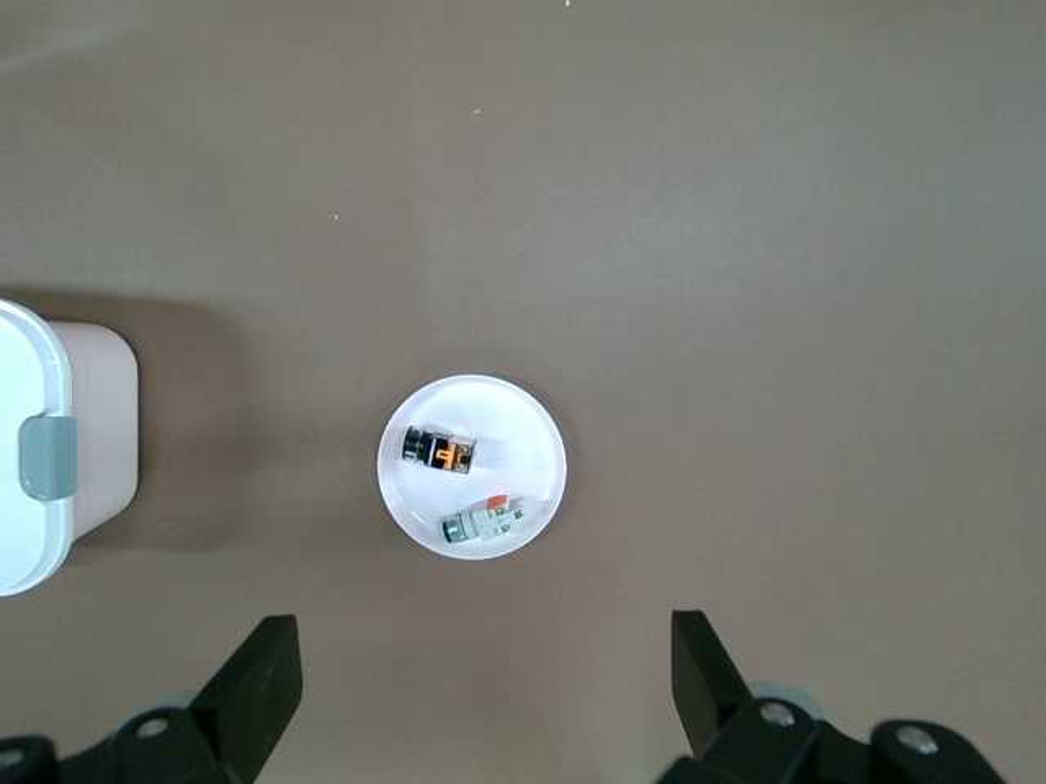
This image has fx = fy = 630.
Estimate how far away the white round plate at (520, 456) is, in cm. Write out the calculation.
Physical size ≈ 18.3 cm
Edge pixels: (405, 401), (537, 533)
Size in the image = √((537 - 405)² + (533 - 401)²) = 187 px
Depth = focal length · physical size / size in the image = 630 · 18.3 / 187 = 61.7 cm
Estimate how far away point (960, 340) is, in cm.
61.5
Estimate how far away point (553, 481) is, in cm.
63.1
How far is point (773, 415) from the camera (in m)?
0.627
